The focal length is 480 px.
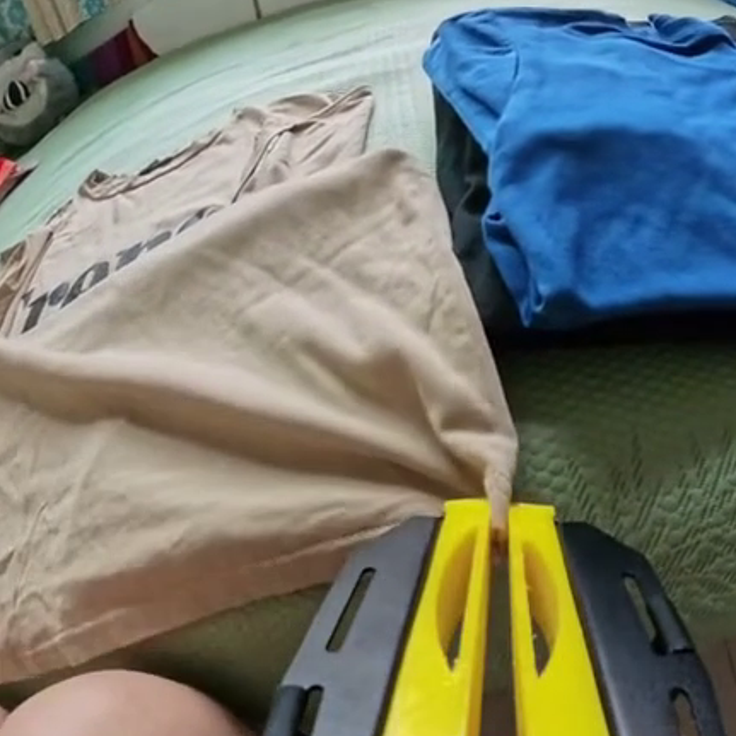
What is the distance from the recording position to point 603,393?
0.194 m

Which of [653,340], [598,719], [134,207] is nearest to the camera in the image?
[598,719]

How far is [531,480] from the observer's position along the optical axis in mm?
186

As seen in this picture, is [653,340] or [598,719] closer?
[598,719]

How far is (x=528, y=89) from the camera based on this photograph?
236mm

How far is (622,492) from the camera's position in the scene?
17.4 cm

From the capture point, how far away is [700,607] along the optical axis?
0.519ft

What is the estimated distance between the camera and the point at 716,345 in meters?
0.188

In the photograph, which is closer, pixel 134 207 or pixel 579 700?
pixel 579 700

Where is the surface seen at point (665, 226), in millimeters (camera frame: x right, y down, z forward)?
(120, -69, 182)

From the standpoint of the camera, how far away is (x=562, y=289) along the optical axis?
0.164 meters

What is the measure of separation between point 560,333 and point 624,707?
16.4 centimetres

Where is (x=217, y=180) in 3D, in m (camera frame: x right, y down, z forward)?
(-0.150, -0.184, 0.466)

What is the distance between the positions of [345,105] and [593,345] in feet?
1.330

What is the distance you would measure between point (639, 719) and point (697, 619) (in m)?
0.167

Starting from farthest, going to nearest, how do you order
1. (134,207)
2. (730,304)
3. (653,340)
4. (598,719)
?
(134,207), (653,340), (730,304), (598,719)

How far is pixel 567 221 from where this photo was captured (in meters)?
0.182

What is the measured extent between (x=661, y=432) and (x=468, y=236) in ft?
0.429

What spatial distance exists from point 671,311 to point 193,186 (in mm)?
454

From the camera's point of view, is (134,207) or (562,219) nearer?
(562,219)

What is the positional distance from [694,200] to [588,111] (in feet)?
0.220

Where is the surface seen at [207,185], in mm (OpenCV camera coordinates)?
(-160, -180, 467)

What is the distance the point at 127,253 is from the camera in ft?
1.432
